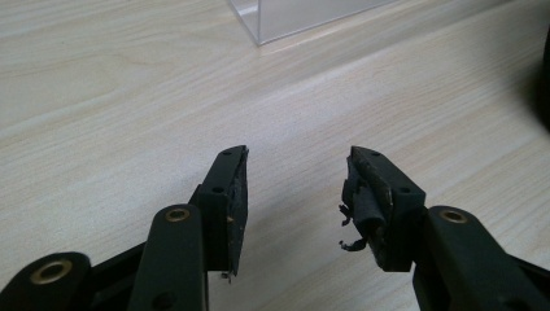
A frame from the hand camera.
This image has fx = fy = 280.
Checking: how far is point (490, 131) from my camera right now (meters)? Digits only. 0.166
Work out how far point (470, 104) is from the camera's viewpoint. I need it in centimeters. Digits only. 17.4
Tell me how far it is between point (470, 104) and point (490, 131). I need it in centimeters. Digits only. 2.0
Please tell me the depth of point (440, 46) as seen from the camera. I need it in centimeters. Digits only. 19.1
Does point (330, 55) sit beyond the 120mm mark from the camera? yes
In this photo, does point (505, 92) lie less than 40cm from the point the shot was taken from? yes
